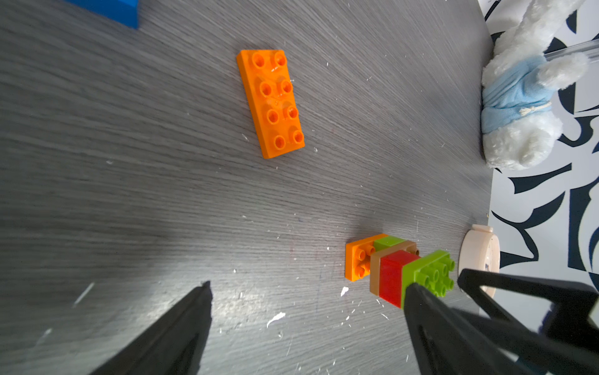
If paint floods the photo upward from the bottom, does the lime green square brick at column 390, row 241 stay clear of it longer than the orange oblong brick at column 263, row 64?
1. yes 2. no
2
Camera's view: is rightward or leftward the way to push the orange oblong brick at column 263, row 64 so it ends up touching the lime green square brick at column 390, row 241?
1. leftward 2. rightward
2
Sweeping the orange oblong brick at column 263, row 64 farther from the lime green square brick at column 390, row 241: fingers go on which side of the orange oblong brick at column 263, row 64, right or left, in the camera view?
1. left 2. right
2
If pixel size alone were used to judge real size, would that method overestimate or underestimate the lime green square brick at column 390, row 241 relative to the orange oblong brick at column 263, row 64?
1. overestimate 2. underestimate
2
